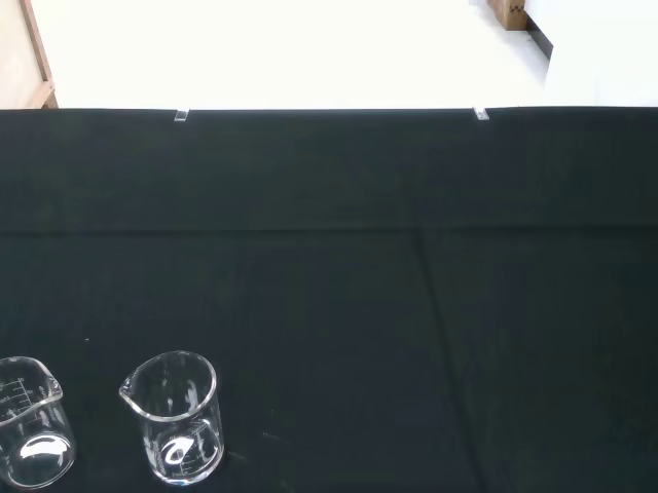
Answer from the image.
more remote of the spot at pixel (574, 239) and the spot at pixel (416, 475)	The spot at pixel (574, 239)
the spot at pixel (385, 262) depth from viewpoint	74.6 centimeters
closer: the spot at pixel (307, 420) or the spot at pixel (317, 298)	The spot at pixel (307, 420)
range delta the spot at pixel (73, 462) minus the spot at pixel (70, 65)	-152.4 centimeters
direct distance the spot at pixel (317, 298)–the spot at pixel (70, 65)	173.1 centimeters
